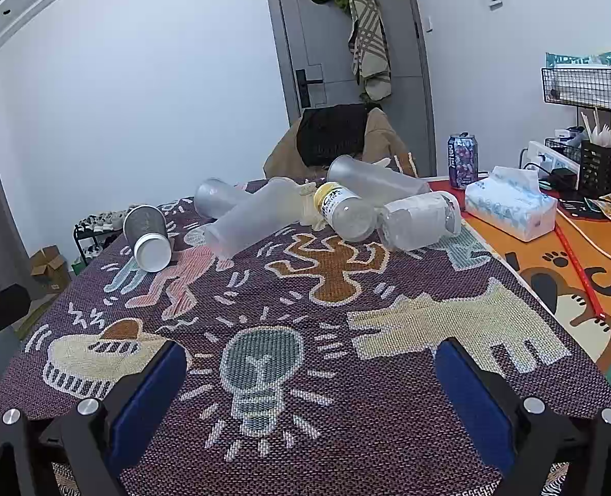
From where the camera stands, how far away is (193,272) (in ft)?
1.477

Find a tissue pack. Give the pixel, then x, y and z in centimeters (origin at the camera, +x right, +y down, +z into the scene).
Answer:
[510,204], at (29.8, -6.4, 38.7)

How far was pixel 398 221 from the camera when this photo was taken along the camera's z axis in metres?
0.385

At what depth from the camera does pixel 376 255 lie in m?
0.410

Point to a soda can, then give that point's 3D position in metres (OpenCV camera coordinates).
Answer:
(462, 154), at (0.313, -0.188, 0.556)

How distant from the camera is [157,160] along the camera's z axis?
1872mm

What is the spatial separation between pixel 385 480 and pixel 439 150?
1971mm

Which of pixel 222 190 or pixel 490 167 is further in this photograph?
pixel 490 167

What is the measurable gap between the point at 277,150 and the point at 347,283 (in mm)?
984

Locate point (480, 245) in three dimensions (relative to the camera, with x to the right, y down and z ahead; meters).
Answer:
(0.234, -0.004, 0.376)

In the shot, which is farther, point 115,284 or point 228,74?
point 228,74

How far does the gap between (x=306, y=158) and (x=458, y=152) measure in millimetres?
716

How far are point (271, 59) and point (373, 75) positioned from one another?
23.83 inches

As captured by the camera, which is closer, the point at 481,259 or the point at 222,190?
the point at 481,259

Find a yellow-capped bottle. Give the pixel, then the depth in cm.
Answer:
(343,212), 43.7 cm

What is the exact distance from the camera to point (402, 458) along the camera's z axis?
0.553 ft

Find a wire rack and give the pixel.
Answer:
[589,89]

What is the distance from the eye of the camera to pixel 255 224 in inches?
19.11

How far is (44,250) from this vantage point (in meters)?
2.166

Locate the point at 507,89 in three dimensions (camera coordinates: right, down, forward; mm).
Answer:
(790, -625, 933)

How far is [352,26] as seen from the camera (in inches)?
57.64

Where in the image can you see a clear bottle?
(417,220)
